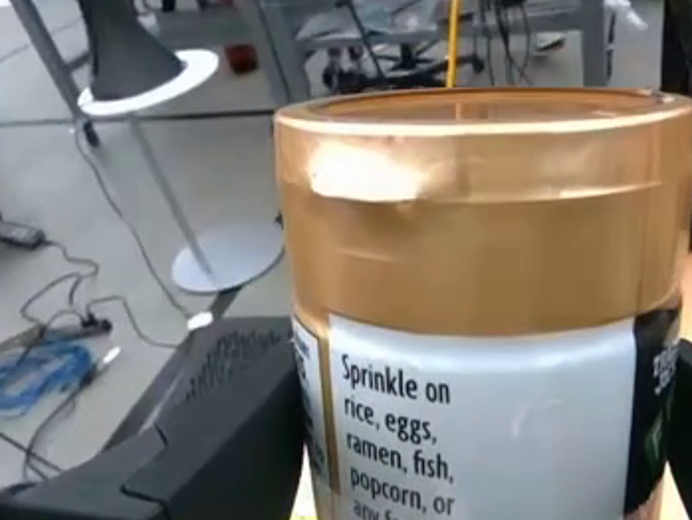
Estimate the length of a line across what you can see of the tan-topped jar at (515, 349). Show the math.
Real size ≈ 5.1 cm
Endpoints: (296, 349), (677, 349)
Apparent size = 677 - 296 = 381 px
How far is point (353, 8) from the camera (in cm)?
257.5
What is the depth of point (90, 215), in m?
2.693
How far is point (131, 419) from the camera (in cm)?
171.2
